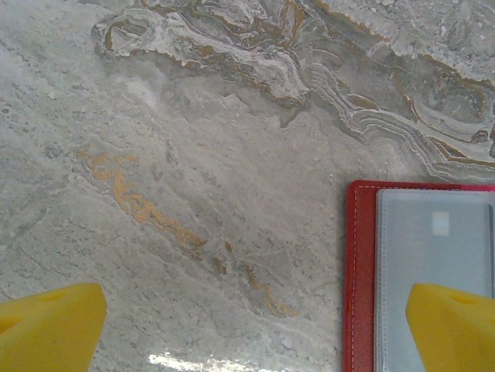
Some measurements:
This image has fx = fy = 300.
In the eye-in-hand camera, the up/down gap between the gripper's aim and the red wallet near (x=358, y=349) is 0.06m down.
Horizontally, the red wallet near (x=358, y=349) is offset from the gripper to the right.
The horizontal offset in the image from the tool tip to the card holder near (x=434, y=234) is 0.09m to the right.
The gripper's remaining advance to be level with the card holder near (x=434, y=234) is 0.06m.
